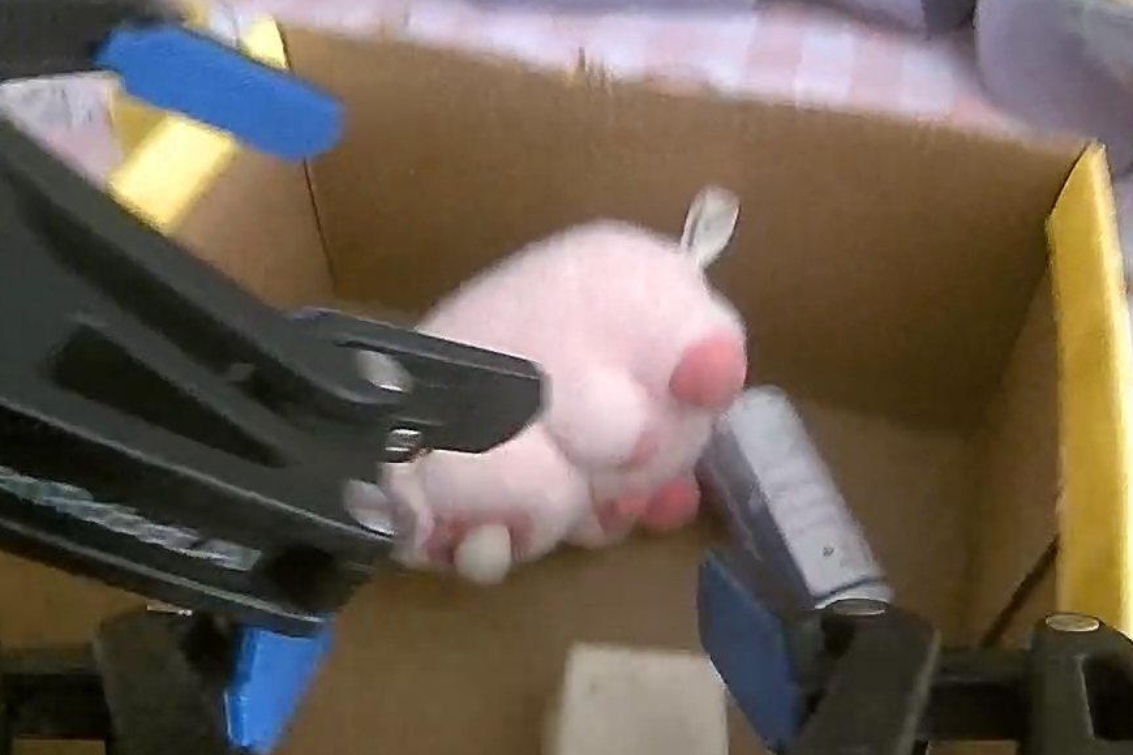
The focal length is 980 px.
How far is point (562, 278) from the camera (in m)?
0.249
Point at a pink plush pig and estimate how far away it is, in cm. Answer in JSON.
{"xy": [612, 307], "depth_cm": 24.2}
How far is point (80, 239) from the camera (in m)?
0.106
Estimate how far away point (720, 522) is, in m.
0.285
